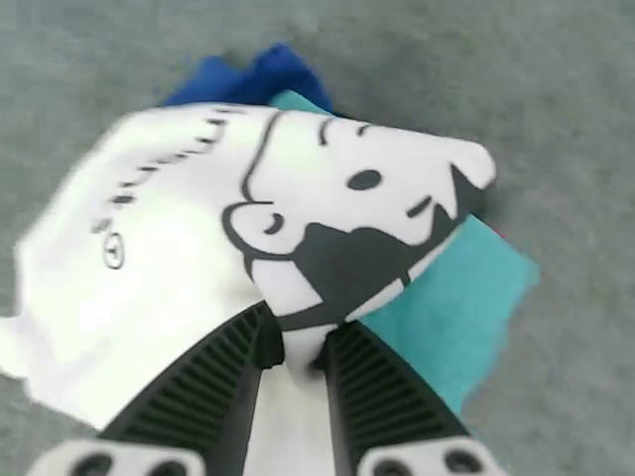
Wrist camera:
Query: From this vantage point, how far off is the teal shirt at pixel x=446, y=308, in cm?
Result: 20.5 centimeters
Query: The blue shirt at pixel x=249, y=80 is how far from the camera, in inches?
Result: 9.8 inches
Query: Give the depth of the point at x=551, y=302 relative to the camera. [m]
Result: 0.284 meters
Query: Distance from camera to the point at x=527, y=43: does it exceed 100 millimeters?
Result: yes
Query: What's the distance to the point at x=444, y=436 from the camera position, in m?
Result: 0.081 meters
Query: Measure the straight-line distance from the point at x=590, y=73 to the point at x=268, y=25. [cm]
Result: 21.1 centimeters
